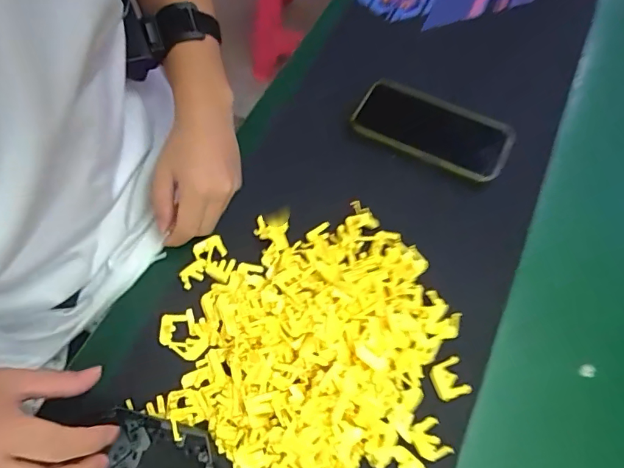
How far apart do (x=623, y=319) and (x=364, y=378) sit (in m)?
0.852

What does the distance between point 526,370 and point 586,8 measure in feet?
2.582

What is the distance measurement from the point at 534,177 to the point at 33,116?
0.436 m

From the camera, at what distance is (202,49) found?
17.29 inches

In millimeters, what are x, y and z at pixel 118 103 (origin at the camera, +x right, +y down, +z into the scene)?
(-166, -111, 402)

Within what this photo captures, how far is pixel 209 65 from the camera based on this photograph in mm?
442

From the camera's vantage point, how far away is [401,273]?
17.40 inches

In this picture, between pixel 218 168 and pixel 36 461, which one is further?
pixel 218 168

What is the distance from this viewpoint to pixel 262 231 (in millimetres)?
467

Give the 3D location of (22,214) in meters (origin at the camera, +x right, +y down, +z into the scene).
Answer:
(-0.204, -0.014, 0.332)

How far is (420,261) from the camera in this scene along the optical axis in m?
0.450

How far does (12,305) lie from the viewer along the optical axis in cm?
40.3

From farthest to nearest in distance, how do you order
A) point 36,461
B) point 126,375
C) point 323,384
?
point 126,375, point 323,384, point 36,461

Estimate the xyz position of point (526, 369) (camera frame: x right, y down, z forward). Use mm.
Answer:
(493, 312, 1081)

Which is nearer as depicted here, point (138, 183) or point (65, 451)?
point (65, 451)

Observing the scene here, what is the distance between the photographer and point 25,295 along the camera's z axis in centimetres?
40.5

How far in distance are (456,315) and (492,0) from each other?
433mm

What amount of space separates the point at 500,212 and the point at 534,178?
46 mm

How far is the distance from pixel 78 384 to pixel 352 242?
10.29 inches

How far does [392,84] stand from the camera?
0.539 metres

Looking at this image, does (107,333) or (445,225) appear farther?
(445,225)

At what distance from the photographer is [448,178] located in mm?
518

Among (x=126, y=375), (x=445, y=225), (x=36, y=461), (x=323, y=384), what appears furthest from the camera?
(x=445, y=225)
